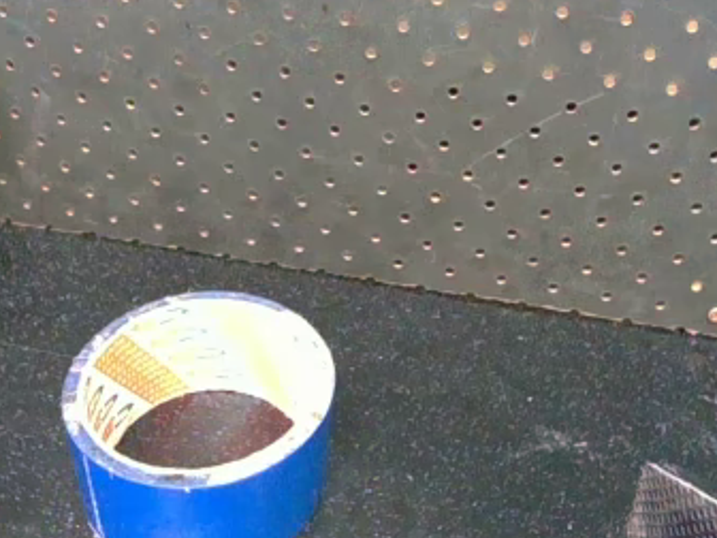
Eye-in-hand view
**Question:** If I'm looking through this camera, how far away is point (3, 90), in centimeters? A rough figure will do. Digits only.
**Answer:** 34

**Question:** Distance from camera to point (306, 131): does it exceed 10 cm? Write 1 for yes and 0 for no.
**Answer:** 1

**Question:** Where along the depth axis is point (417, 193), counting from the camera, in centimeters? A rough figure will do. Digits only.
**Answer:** 33

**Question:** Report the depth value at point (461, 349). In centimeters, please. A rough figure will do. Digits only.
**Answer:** 32

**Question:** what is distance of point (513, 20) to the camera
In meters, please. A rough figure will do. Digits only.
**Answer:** 0.29

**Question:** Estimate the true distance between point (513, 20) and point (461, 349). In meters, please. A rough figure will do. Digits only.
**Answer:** 0.14

